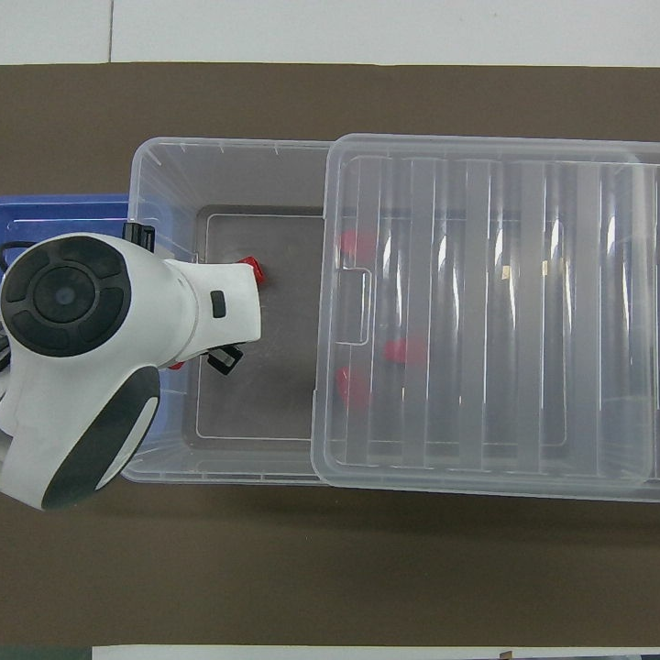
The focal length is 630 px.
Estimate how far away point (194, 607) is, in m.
0.816
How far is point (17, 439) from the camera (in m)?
0.363
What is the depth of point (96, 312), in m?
0.343
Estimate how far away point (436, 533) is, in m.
0.832
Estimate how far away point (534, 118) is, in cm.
88.8
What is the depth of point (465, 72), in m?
0.890
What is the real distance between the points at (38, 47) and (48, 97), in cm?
8.9
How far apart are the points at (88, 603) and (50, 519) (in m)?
0.119
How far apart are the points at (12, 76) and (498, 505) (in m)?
0.914
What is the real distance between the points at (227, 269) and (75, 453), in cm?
18.5
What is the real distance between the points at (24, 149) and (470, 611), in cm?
87.9
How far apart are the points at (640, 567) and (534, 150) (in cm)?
54.9
